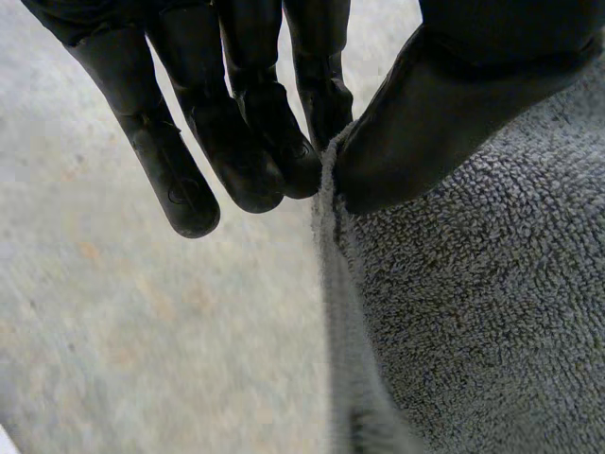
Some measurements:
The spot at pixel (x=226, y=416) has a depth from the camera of 59.4 centimeters.
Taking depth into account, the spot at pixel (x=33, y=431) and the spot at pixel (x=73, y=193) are 37.0 centimeters apart.
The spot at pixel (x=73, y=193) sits 63.5 centimeters from the camera.
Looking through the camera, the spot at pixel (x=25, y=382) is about 54.9 centimeters away.
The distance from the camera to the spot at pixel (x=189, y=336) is 61.5 centimeters.
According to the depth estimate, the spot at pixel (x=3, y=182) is 61.5 centimeters from the camera.
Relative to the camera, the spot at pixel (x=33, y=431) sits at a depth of 53.5 centimeters.
